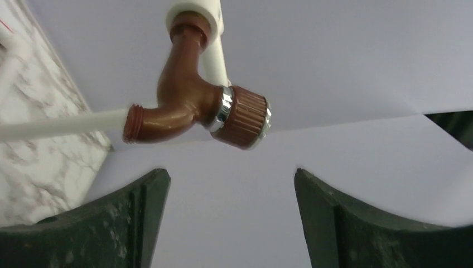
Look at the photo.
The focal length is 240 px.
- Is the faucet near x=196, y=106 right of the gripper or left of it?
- Left
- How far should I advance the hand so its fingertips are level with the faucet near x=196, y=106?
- About 20 mm
